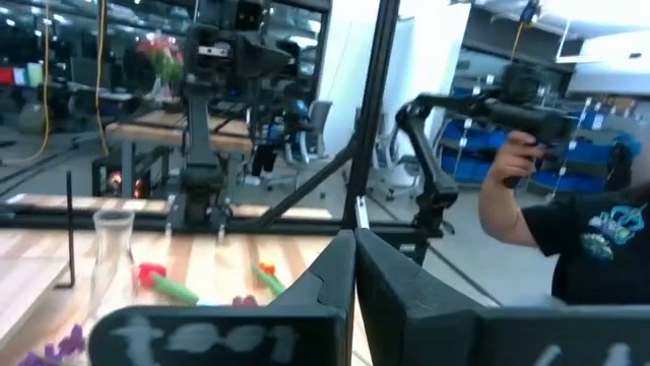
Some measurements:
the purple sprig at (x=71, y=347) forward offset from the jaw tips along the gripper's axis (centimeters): 18.9
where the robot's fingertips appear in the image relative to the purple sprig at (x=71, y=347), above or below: above
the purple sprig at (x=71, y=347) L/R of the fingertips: left
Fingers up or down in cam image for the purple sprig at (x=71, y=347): down
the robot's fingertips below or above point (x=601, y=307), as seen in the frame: above
